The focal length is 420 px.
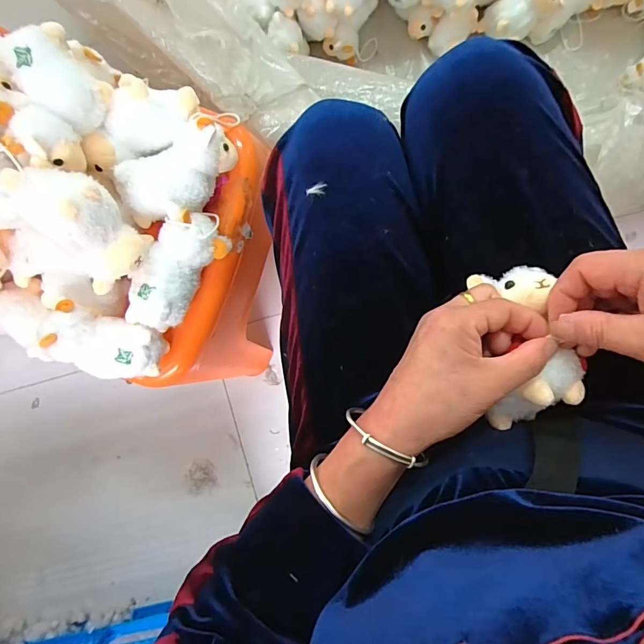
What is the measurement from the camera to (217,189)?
45.9 cm

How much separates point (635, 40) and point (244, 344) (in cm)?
81.0

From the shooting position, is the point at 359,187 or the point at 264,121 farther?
the point at 264,121

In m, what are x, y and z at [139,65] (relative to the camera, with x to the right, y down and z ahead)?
(-0.293, -0.410, 0.674)

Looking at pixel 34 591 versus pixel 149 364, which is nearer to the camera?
pixel 149 364

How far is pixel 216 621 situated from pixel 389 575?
12.2 centimetres

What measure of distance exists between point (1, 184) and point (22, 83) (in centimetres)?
8.9

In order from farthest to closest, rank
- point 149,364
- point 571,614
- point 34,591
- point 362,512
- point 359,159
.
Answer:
point 34,591 → point 149,364 → point 359,159 → point 362,512 → point 571,614

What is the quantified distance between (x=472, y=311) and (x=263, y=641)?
10.05 inches

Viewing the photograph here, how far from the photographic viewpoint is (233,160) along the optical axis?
1.440 ft

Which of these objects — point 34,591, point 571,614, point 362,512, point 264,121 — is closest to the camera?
point 571,614

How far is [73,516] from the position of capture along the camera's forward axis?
86.1cm

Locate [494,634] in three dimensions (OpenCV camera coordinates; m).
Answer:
(0.074, 0.135, 0.182)

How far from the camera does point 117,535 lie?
2.842 feet

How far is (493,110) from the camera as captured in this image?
0.29m

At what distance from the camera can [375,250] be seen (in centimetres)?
33.7

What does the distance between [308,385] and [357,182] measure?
17.1cm

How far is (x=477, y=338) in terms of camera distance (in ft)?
0.90

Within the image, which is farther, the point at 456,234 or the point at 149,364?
the point at 149,364

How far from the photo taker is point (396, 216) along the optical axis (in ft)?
1.12

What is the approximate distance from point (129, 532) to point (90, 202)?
0.76m

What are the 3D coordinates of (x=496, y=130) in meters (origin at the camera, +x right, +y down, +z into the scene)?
(0.123, -0.135, 0.297)

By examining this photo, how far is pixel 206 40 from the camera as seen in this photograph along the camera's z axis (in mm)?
541
